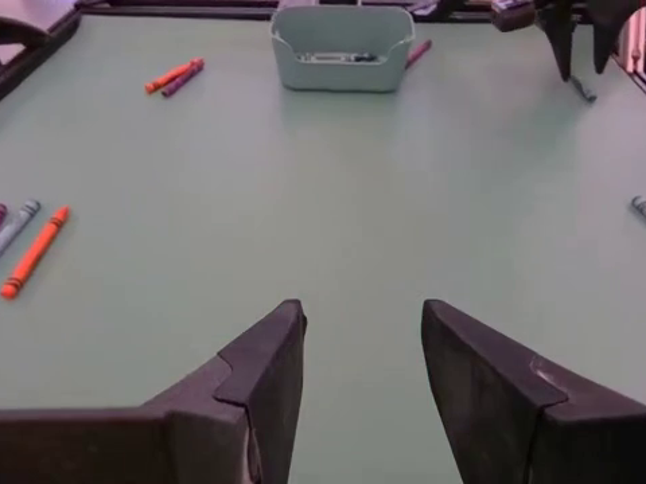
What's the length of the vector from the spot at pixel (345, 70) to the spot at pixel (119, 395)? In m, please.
0.375 m
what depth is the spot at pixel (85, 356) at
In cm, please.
25.3 cm
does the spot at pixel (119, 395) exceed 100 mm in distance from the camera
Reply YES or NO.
YES
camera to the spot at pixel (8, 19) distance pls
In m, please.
0.502 m
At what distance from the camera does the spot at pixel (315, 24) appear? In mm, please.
493 mm
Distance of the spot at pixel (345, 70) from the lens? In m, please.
0.464 m
